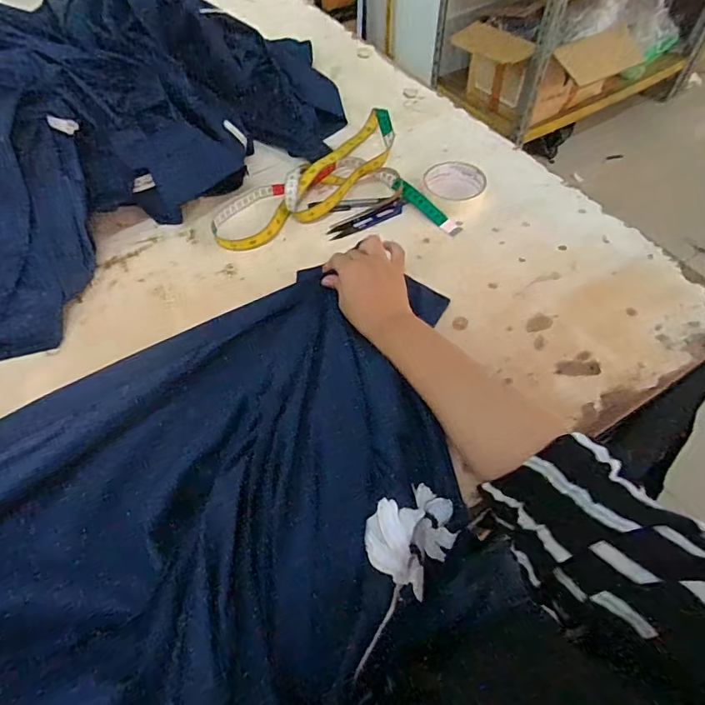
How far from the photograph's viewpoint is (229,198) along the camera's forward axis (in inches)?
25.47

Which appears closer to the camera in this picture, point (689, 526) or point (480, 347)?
point (689, 526)

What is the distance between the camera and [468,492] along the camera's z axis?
0.411m

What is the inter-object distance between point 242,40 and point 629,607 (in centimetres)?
83.4

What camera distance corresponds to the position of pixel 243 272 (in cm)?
57.0

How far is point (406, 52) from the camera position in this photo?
6.358 ft

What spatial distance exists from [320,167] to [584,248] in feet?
1.173

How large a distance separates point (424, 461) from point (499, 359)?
0.474 ft

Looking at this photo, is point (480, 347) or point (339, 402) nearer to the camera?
point (339, 402)

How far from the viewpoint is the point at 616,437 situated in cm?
55.4

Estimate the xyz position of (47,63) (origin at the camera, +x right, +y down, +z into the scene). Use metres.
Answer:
(-0.346, -0.328, 0.533)

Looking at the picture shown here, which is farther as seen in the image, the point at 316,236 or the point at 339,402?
the point at 316,236

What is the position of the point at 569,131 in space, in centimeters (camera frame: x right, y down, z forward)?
(85.9, -87.5, 185.8)

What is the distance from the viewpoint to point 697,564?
0.258 metres

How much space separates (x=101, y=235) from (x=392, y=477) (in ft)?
1.691

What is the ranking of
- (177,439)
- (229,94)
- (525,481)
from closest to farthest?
(525,481) < (177,439) < (229,94)

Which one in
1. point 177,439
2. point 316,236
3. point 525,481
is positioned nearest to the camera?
point 525,481

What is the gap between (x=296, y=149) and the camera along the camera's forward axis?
0.703 metres

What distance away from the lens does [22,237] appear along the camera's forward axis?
0.532 metres

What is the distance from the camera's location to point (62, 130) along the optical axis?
0.543 m

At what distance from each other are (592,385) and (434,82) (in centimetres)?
179.8

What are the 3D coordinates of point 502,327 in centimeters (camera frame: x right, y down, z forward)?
(16.2, -2.7, 51.0)

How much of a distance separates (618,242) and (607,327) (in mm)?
136
